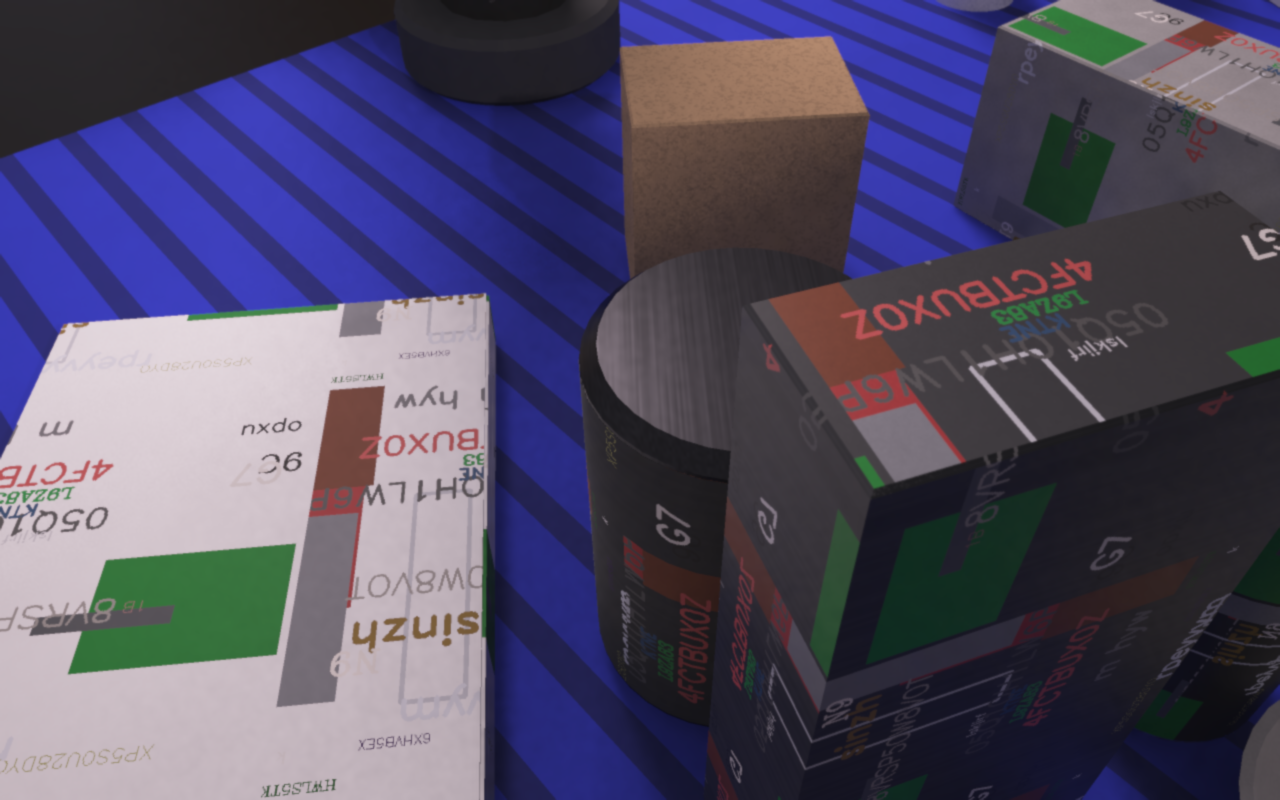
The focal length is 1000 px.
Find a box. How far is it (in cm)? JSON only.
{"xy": [739, 149], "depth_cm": 33.6}
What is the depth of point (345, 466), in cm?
30.8
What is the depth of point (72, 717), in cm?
25.0
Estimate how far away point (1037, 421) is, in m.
0.122
